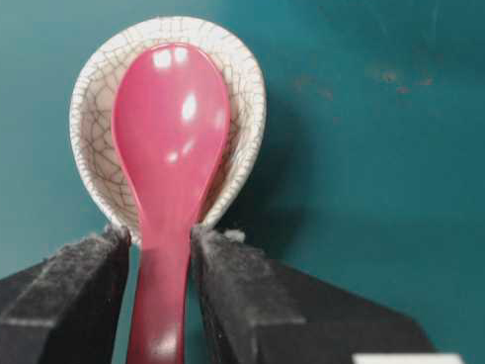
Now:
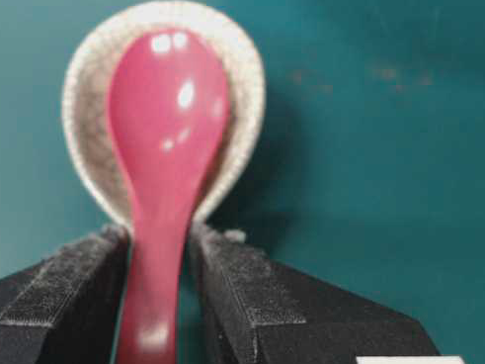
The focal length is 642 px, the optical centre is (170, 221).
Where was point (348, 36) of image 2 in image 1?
[348, 41]
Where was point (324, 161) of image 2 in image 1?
[329, 166]
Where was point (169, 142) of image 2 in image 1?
[174, 155]
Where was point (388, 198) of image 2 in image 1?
[394, 199]
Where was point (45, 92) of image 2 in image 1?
[54, 111]
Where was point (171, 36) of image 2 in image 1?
[172, 51]
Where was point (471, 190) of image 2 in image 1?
[476, 187]
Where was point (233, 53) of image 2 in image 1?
[233, 65]
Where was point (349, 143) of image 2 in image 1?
[352, 147]
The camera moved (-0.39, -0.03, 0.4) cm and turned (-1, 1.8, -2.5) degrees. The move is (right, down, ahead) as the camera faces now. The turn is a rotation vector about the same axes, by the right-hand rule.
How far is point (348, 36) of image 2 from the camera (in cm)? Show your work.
Same point in image 1: (348, 41)
Lens distortion: small
Without the rotation = (348, 41) rotated by (1, -1.8, 2.5) degrees = (335, 38)
Parallax in x = 335 − 348 = -13 px
Pixels from centre = 335 − 170 = 165 px
Depth = (focal length × move right − pixels from centre × move ahead) / parallax = (642 × (-0.39) − 165 × 0.4) / (-13) = (-250.38 − 66) / (-13) = -316.38 / (-13) = 24.3 cm
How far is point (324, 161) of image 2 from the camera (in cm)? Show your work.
Same point in image 1: (329, 166)
Lens distortion: small
Without the rotation = (329, 166) rotated by (1, -1.8, 2.5) degrees = (310, 162)
Parallax in x = 310 − 324 = -14 px
Pixels from centre = 310 − 170 = 140 px
Depth = (focal length × move right − pixels from centre × move ahead) / parallax = (642 × (-0.39) − 140 × 0.4) / (-14) = (-250.38 − 56) / (-14) = -306.38 / (-14) = 21.9 cm
